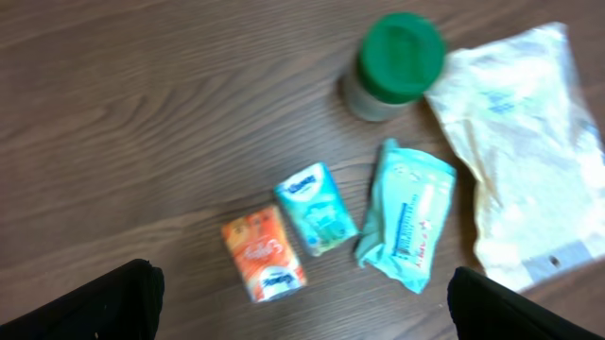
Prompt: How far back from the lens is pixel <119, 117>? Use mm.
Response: 292 mm.

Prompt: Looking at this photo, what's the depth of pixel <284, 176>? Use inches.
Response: About 11.7 in from the camera.

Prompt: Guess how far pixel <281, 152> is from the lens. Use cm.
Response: Roughly 30.0 cm from the viewpoint.

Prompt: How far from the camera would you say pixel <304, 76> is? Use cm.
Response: I'd estimate 30.9 cm.

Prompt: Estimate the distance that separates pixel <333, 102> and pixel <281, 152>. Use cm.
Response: They're about 7.3 cm apart.

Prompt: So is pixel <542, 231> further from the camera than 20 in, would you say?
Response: no

